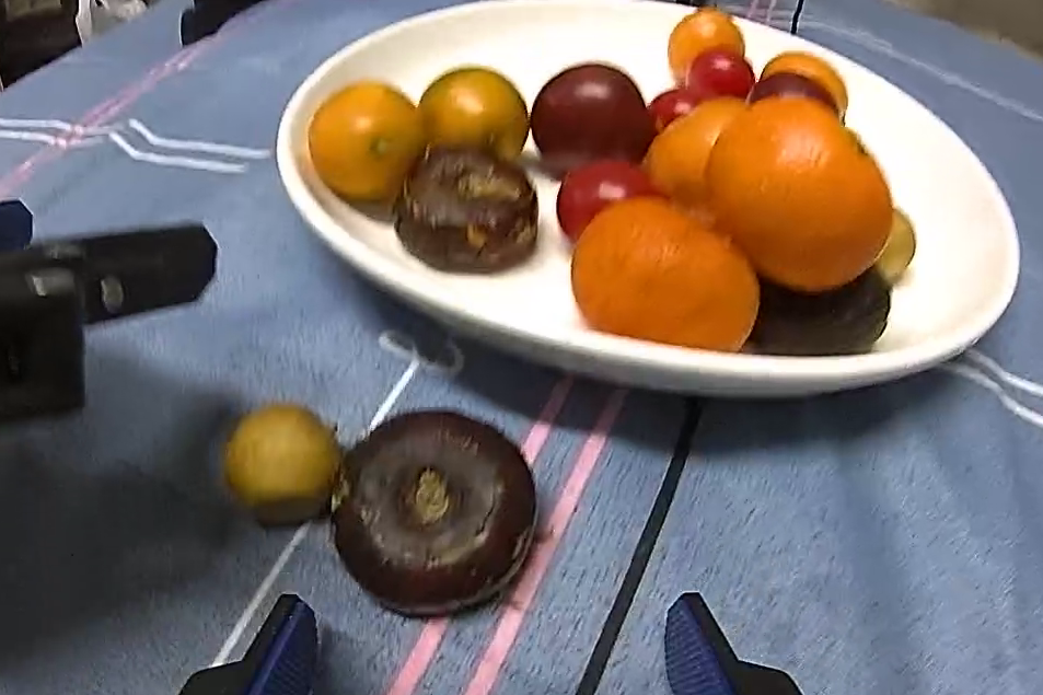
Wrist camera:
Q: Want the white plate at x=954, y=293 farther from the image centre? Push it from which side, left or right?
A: left
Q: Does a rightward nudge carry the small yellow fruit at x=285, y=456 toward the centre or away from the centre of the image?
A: toward the centre
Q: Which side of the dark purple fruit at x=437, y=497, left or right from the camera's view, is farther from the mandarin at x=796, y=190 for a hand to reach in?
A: left
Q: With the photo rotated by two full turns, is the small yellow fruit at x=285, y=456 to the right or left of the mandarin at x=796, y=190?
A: left
